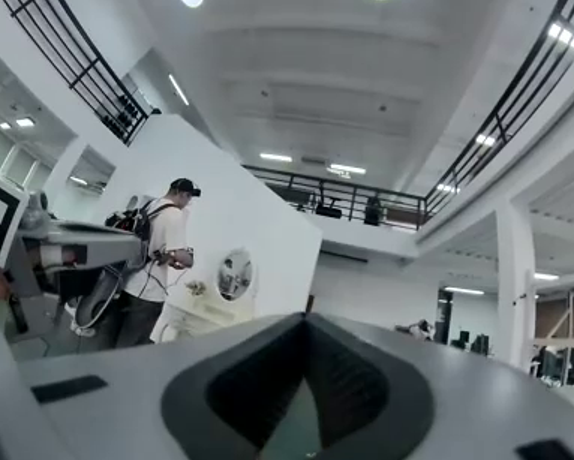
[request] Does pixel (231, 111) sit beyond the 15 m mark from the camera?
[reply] Nope
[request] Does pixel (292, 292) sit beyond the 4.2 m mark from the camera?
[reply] Nope
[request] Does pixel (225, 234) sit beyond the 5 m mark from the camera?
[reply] Nope
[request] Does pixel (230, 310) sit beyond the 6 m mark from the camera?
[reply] Nope
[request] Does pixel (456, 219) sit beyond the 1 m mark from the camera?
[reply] Yep
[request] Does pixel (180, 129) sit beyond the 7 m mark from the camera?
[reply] Nope
